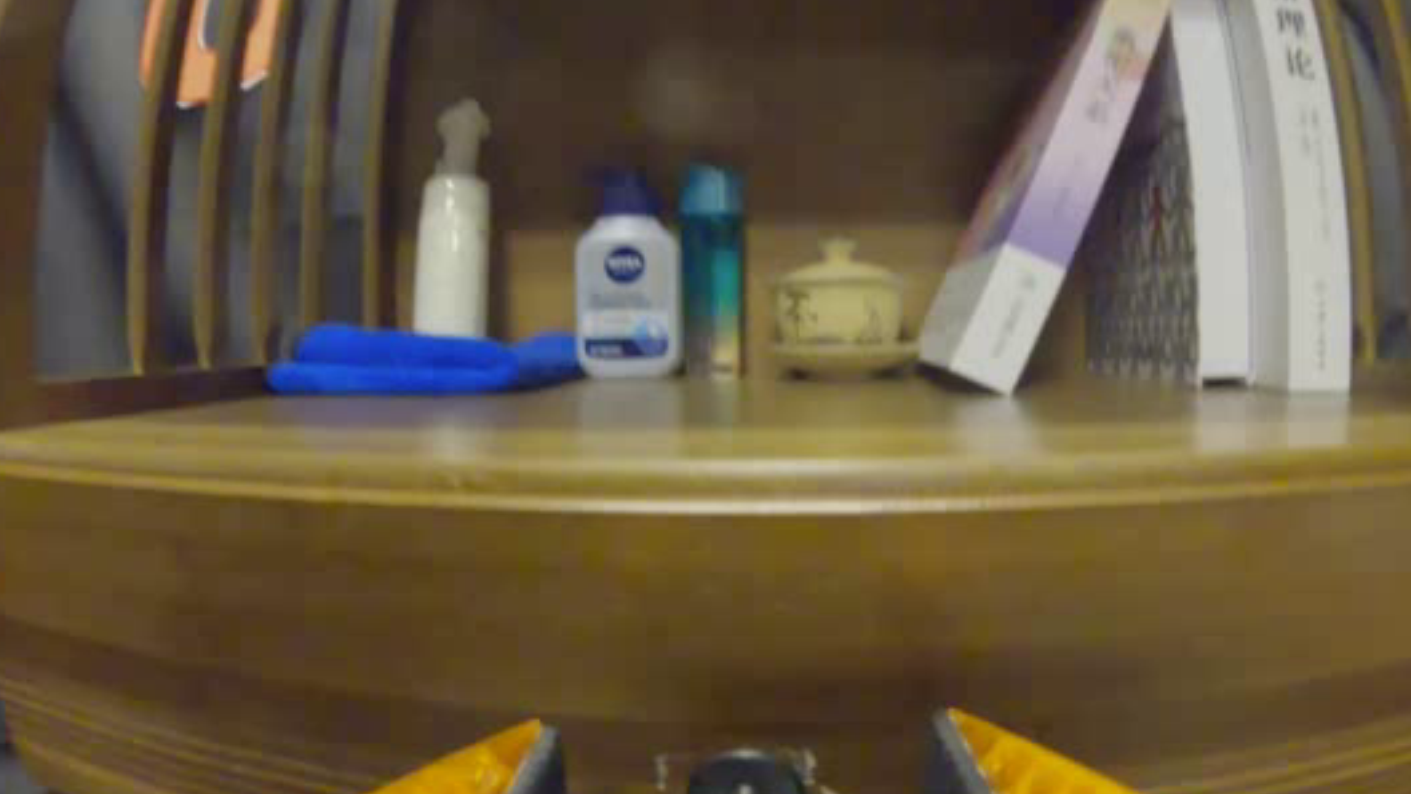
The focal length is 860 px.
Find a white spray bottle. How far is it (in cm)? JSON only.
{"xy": [455, 252], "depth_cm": 49.2}
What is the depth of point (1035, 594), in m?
0.180
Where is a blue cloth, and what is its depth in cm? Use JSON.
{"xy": [412, 359], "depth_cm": 40.0}
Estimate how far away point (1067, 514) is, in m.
0.179
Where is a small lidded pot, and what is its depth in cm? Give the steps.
Location: (840, 308)
Edge pixels: (774, 311), (905, 305)
Size in the image = √((905 − 774)² + (311 − 305)²) = 131 px
True size ≈ 7.0 cm
Depth = focal length × true size / size in the image = 860 × 7.0 / 131 = 46.0 cm
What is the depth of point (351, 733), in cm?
19.0
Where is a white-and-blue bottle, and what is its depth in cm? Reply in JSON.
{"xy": [626, 287], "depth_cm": 49.2}
